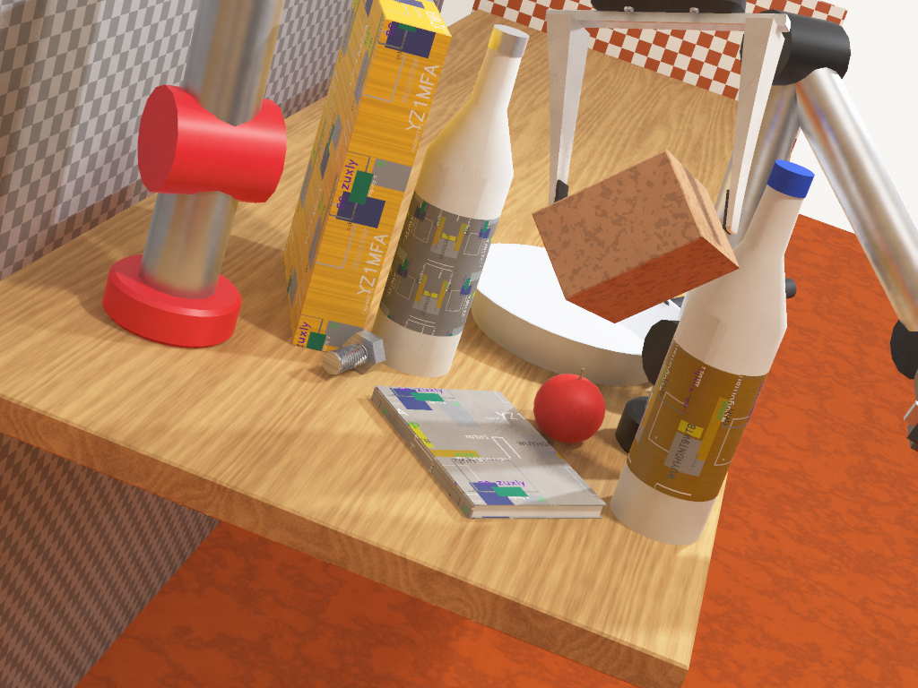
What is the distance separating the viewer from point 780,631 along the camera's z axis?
3012mm

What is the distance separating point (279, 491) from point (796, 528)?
8.092 ft

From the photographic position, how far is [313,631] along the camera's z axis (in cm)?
256.0

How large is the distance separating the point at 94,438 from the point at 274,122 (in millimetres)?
299

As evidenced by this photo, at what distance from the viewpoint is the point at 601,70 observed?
2789mm

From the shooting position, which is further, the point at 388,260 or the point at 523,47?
the point at 388,260

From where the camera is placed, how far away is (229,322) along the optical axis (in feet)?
4.341

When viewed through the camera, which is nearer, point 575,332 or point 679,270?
point 679,270

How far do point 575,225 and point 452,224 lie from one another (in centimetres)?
55.9

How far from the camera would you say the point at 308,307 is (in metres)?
1.361

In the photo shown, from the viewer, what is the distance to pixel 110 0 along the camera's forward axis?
150.8 cm

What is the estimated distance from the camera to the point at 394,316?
1.380m

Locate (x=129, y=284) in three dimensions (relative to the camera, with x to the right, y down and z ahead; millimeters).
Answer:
(-265, -48, 1300)

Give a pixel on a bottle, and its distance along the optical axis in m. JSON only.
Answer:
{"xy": [712, 377], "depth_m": 1.193}

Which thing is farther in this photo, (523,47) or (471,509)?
(523,47)

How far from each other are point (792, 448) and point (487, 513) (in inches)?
108.37

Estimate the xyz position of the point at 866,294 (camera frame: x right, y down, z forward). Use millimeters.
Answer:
(1310, -160, 5199)

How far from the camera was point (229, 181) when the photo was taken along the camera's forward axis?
4.156 feet
